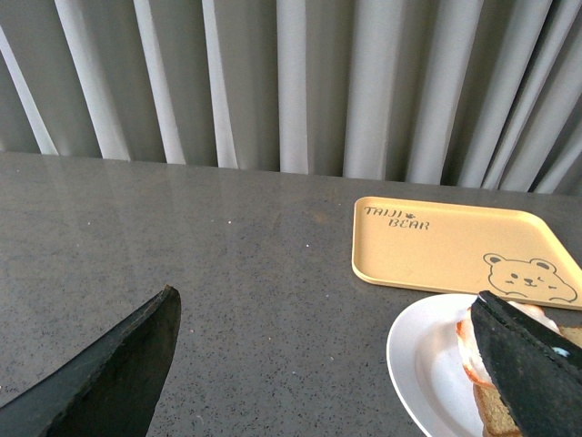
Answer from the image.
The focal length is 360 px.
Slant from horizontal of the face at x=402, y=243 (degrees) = 1°
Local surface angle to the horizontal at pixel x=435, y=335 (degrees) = 37°
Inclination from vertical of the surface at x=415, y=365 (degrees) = 57°
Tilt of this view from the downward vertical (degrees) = 59°
